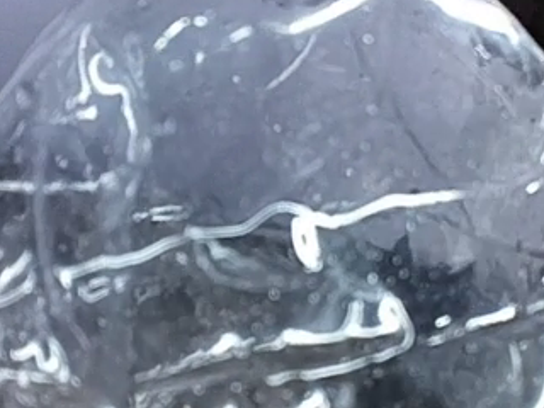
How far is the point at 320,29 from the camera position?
6.2 centimetres

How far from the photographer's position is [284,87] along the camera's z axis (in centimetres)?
6.1

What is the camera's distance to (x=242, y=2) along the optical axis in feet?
0.205

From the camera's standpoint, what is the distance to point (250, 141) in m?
0.060

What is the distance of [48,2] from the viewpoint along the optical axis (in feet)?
2.252
